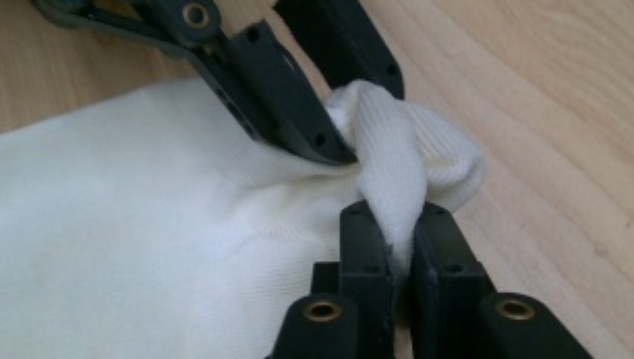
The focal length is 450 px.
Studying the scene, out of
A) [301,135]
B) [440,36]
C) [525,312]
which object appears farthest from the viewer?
[440,36]

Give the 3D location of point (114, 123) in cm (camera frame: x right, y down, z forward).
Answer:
(-5.8, -1.6, 13.7)

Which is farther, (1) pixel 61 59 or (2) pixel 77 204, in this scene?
(1) pixel 61 59

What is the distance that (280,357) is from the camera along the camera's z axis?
2.22 inches

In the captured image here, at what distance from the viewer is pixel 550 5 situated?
16.7cm

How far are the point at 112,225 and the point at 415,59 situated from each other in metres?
0.109

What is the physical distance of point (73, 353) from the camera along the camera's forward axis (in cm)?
9.7

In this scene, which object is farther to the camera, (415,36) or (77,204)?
(415,36)

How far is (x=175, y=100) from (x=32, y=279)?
0.209 ft

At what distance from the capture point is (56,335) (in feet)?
0.323

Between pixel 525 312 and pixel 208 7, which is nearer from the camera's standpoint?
pixel 525 312

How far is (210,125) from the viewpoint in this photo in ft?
0.439

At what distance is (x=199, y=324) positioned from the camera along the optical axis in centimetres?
10.0

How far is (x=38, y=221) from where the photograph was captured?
11.3cm

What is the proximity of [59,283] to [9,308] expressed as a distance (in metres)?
0.010

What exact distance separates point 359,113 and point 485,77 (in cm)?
7.7

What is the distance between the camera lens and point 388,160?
89 mm

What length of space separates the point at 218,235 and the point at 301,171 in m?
0.026

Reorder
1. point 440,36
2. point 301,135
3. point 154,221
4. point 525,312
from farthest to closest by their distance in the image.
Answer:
point 440,36, point 154,221, point 301,135, point 525,312

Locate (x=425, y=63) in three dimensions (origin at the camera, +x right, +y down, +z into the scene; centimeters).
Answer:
(3.8, -4.0, 15.6)

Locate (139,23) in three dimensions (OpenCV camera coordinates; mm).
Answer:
(-38, -34, 104)

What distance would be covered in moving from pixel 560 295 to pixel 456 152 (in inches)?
2.26

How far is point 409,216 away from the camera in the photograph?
0.085 meters
